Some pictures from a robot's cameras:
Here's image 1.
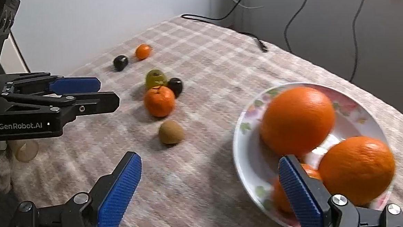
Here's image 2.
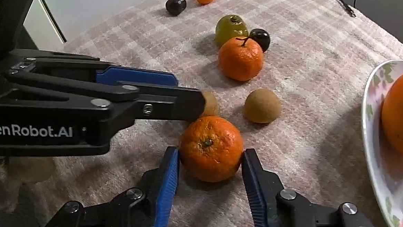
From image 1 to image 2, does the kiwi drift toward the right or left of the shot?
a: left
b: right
b
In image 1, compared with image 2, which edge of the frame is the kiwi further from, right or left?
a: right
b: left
a
